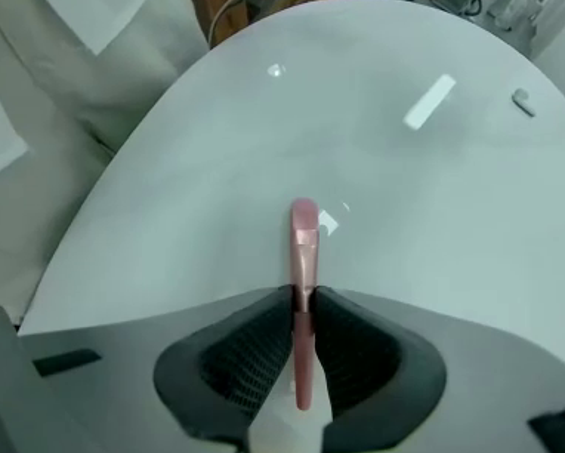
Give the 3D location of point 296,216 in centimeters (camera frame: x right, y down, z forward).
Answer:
(0.8, -0.5, 12.2)

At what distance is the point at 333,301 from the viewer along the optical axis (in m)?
0.102

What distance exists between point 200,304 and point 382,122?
16.0 centimetres

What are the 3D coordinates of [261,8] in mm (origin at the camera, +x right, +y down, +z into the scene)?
(-121, -944, 693)

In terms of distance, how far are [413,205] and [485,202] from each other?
0.191 feet

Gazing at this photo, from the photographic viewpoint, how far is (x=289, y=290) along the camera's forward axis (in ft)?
0.379

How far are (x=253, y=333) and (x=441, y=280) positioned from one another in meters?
0.104

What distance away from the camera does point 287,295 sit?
0.112 m

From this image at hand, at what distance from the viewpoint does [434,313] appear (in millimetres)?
108

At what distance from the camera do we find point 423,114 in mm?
129

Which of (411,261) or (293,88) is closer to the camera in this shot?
(411,261)

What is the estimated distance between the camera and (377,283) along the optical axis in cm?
11.4

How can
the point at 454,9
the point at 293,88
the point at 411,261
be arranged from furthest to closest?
1. the point at 454,9
2. the point at 293,88
3. the point at 411,261

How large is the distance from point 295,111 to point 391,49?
0.117 meters

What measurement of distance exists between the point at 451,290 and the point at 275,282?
10.1 cm

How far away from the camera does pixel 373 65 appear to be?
14.0 cm

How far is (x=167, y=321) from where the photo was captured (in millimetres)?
134

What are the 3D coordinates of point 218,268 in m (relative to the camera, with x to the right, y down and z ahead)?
(-0.035, 0.023, 0.122)

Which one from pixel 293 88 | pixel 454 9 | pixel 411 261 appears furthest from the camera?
pixel 454 9

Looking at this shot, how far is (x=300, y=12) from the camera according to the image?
0.518 ft

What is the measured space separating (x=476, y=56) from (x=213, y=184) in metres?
0.283

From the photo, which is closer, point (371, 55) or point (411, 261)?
point (411, 261)
